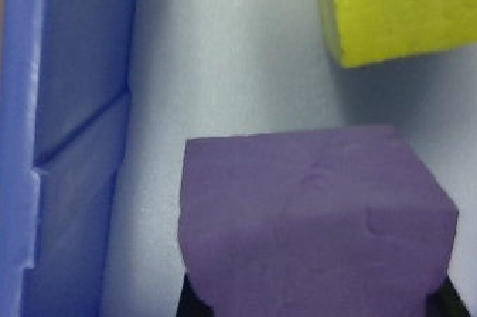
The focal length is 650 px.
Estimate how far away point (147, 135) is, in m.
0.278
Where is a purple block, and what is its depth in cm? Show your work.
Location: (317, 234)
Edge pixels: (187, 268), (446, 268)
Size in the image = 446 - 187 = 259 px
Real size ≈ 5.4 cm
Depth = focal length · real size / size in the image = 650 · 5.4 / 259 = 13.6 cm
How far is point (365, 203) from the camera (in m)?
0.139
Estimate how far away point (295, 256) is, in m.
0.136
